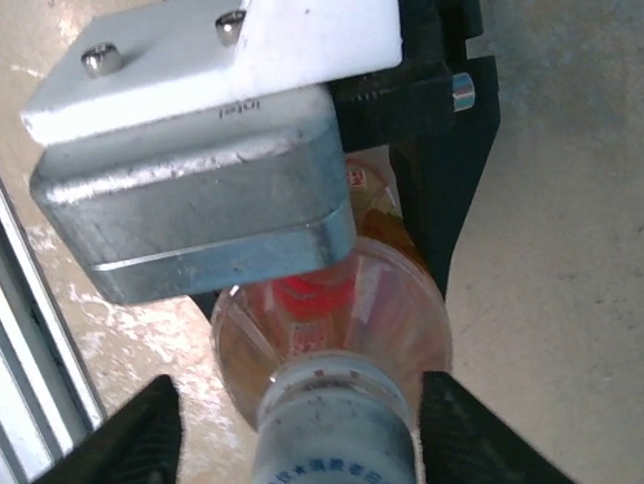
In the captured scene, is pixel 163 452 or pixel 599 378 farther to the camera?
pixel 599 378

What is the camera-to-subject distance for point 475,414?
7.6 centimetres

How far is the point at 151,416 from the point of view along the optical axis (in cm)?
7.5

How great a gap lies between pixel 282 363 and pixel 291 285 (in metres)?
0.019

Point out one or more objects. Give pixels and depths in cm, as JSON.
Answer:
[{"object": "white cap", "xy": [331, 480], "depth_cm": 9.0}]

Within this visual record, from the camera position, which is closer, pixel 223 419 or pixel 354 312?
pixel 354 312

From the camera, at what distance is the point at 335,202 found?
0.226 feet

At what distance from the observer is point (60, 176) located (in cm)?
6.3

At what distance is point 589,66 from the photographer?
248 mm

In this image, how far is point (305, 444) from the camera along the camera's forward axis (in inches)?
3.55

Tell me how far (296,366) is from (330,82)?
0.197 feet

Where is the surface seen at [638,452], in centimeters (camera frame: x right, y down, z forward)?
(17.7, 11.8, 29.5)

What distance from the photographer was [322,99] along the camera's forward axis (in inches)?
2.61

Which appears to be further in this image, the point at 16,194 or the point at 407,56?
the point at 16,194

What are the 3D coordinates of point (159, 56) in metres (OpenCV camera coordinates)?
(-0.024, -0.028, 0.073)

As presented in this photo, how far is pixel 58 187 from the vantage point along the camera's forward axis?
0.207 ft
